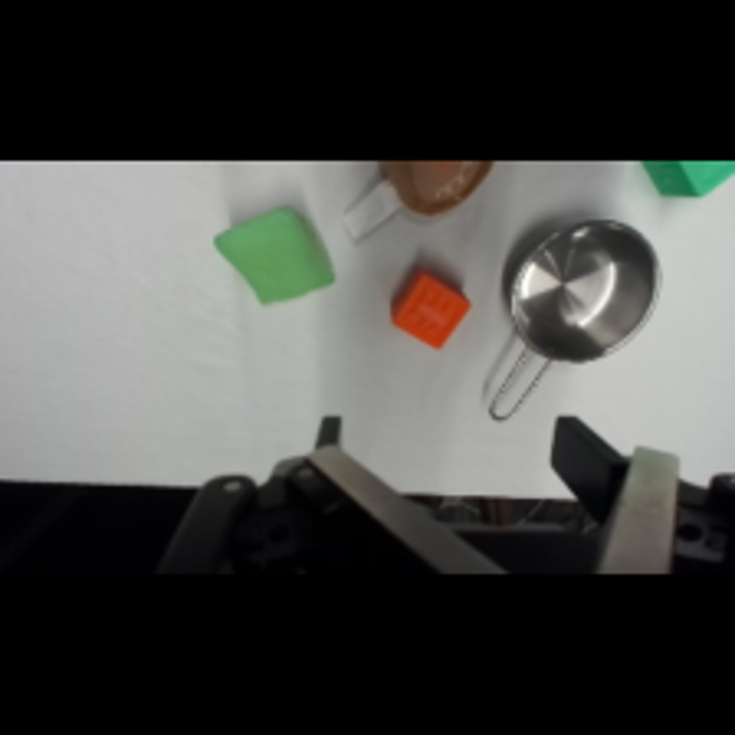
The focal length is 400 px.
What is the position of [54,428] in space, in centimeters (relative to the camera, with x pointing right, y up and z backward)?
(-40.8, -7.2, -51.5)

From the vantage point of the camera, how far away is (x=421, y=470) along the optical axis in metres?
0.52

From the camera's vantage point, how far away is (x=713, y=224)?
15.27 inches

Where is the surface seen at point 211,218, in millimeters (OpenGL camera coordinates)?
(-160, 158, -404)

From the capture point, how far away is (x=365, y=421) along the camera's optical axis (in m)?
0.49

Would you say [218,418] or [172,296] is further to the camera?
[218,418]

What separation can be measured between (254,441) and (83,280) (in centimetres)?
26.3

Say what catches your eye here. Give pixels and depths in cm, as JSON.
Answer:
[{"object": "steel pan", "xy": [582, 287], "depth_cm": 41.6}, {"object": "red cube", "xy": [431, 306], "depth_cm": 38.1}]

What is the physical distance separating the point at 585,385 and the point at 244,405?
408mm

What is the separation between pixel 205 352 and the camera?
464mm

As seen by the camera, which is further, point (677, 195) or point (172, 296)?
point (172, 296)

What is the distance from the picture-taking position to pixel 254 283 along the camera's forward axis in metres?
0.40

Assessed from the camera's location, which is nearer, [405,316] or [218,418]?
[405,316]

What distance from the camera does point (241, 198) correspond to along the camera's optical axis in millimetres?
395

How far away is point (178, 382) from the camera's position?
18.96 inches

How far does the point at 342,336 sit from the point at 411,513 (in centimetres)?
37.4

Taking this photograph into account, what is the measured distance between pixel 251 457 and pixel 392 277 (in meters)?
0.30

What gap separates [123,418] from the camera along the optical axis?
0.51 meters
